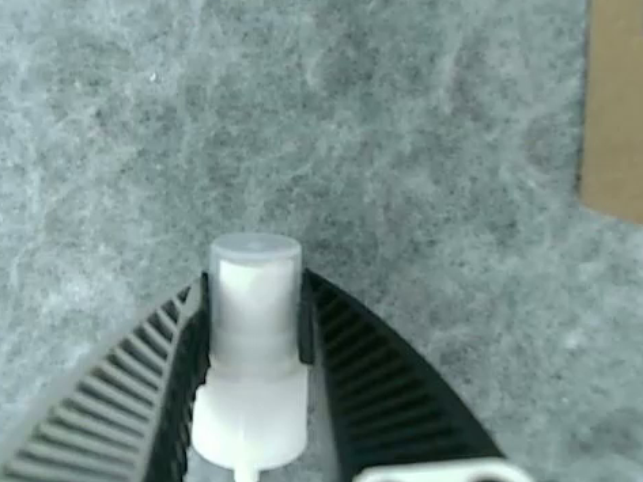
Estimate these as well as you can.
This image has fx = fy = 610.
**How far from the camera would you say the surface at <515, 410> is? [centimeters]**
13.6 cm

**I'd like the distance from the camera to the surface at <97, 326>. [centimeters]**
12.2 cm

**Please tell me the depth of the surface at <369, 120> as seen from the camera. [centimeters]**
11.9 cm

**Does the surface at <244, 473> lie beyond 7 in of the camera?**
no

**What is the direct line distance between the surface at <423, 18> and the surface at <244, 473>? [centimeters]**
9.4 cm

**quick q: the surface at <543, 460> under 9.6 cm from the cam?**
no

